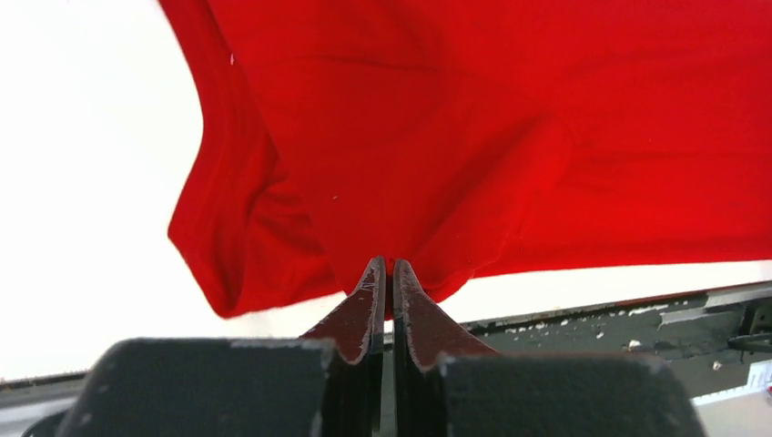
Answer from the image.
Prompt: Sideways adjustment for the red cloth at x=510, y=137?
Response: Right 0.084 m.

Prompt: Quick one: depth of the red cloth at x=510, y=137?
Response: About 0.278 m.

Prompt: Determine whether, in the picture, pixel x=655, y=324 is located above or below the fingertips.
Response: Below.

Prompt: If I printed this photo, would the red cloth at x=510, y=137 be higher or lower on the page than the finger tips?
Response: Higher.

